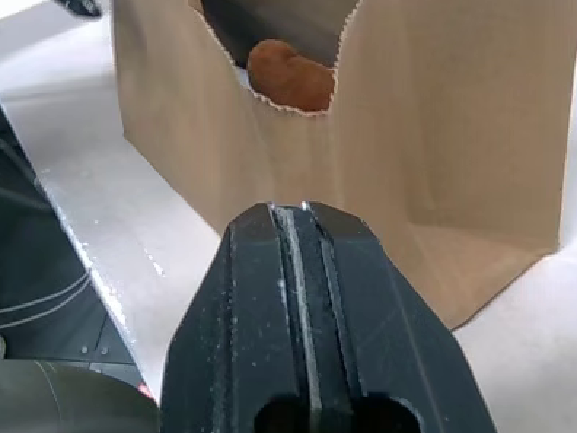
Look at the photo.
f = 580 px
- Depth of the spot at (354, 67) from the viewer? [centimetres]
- 15.4 cm
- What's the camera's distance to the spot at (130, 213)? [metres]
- 0.284 m
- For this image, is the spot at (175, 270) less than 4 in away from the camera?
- no
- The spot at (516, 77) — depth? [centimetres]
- 17.4 cm
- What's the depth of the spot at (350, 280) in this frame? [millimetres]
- 71 mm
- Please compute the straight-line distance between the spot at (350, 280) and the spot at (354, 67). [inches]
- 3.8 in
